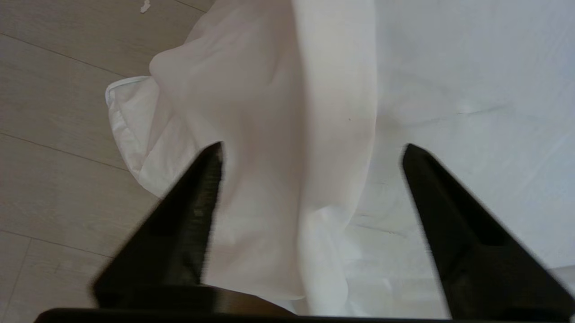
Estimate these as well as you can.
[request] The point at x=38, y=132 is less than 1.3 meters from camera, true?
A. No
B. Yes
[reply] B. Yes
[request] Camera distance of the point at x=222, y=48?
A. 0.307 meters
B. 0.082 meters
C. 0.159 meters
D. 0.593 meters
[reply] C. 0.159 meters
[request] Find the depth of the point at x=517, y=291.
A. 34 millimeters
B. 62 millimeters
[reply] B. 62 millimeters
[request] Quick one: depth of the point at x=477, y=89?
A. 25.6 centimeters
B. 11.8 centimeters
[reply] B. 11.8 centimeters
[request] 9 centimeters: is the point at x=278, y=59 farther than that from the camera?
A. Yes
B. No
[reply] A. Yes
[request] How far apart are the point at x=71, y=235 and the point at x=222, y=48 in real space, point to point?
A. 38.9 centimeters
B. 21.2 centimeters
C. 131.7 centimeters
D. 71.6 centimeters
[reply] D. 71.6 centimeters
